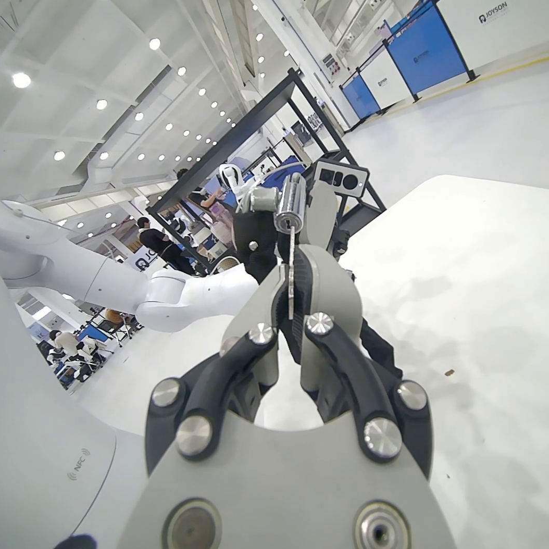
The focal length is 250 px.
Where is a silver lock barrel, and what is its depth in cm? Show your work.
Location: (289, 214)
Opposite edges: (279, 201), (305, 205)
Size in pixels = sqrt((305 - 279)^2 + (205 - 201)^2) = 26 px
Actual size: about 1.7 cm
Distance = focal length * actual size / size in pixels = 250 * 1.7 / 26 = 16.3 cm
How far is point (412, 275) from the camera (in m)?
0.443
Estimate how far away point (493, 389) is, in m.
0.242
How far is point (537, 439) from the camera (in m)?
0.190
